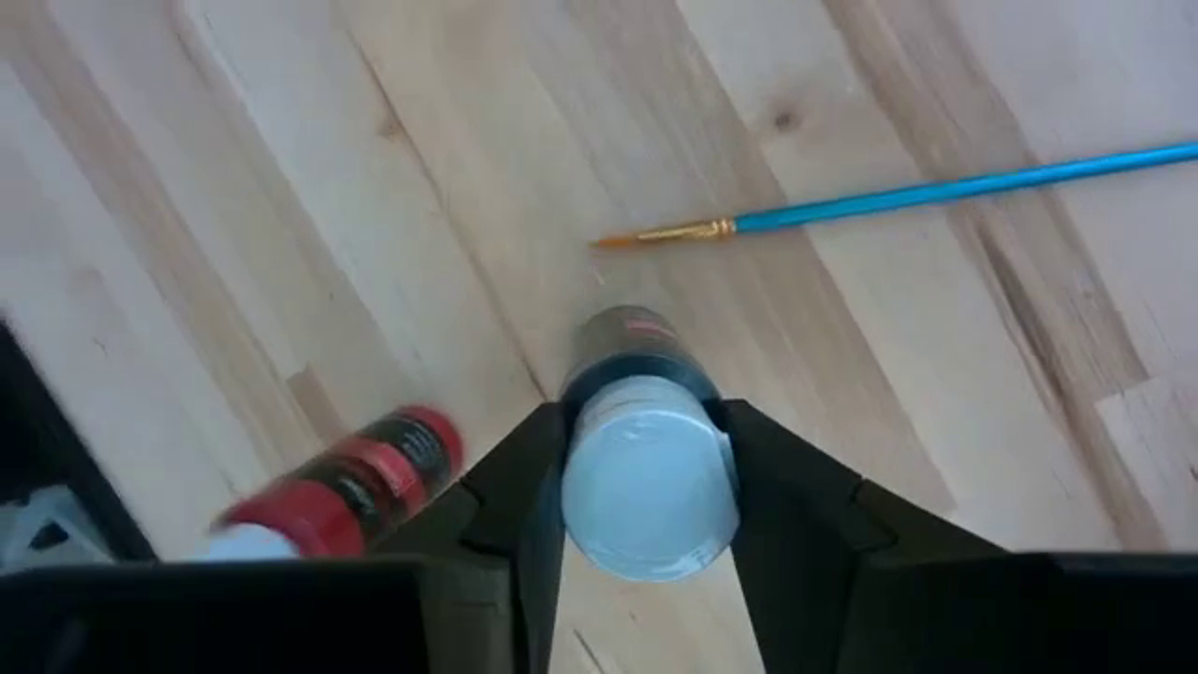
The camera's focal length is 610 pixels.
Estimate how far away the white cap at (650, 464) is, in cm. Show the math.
Actual size ≈ 3.0 cm
Edge pixels: (650, 377), (650, 579)
Size in pixels = 579 - 377 = 202 px
Distance from the camera = focal length × actual size / size in pixels = 610 × 3.0 / 202 = 9.1 cm
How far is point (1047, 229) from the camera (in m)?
0.160
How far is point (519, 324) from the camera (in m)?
0.195
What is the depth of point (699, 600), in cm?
19.9
